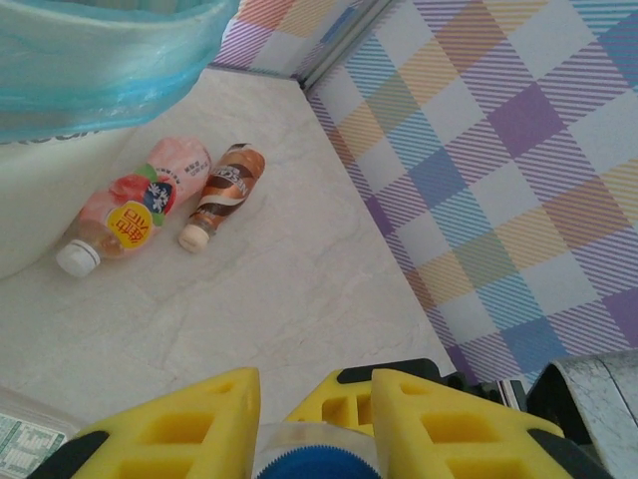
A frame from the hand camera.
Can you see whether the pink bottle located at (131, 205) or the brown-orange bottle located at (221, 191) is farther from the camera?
It would be the brown-orange bottle.

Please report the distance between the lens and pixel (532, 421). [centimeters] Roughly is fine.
Somewhere near 6 centimeters.

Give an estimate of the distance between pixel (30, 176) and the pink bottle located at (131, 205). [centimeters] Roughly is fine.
~17 centimeters

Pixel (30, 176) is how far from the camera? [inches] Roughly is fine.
8 inches, roughly.

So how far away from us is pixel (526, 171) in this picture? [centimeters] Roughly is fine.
Roughly 65 centimeters.

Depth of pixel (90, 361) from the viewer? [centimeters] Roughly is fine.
It's about 35 centimeters away.

